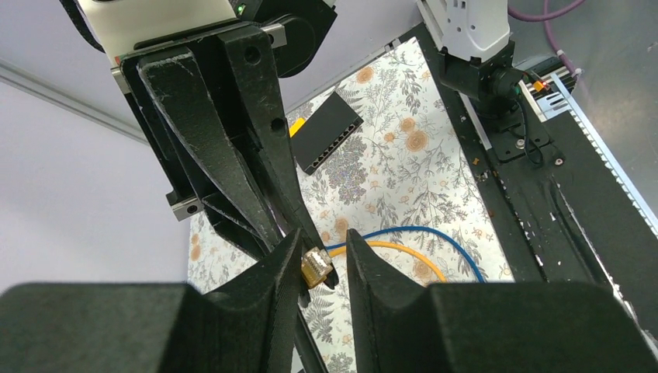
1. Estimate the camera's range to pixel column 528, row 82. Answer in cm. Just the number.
51.1
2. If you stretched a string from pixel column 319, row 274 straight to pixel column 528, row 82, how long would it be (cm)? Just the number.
52.2
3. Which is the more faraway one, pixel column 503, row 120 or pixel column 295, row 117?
pixel column 295, row 117
